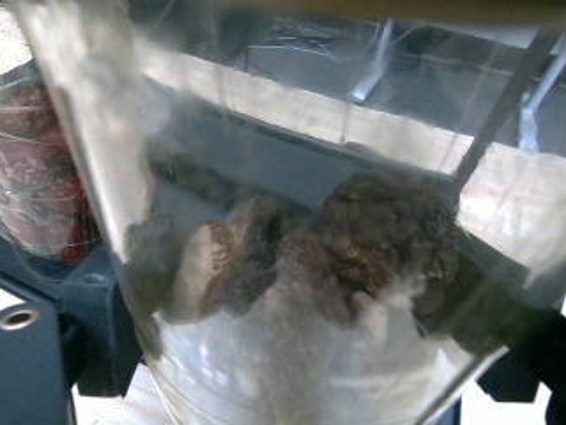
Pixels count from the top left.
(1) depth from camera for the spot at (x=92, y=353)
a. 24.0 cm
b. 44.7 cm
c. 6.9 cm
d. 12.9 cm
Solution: c. 6.9 cm
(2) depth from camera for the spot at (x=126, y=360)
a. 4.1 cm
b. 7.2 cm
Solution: b. 7.2 cm
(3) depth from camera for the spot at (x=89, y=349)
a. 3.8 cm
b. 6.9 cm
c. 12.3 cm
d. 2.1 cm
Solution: b. 6.9 cm
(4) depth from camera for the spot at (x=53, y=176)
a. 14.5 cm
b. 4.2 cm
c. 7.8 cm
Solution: a. 14.5 cm
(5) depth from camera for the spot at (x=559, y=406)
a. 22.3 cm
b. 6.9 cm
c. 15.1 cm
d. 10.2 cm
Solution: b. 6.9 cm
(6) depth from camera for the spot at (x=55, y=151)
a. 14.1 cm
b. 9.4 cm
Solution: a. 14.1 cm
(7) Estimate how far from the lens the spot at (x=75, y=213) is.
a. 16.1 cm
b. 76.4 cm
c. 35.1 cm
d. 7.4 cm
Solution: a. 16.1 cm
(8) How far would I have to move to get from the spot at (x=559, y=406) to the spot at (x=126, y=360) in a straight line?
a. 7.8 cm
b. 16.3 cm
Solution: a. 7.8 cm
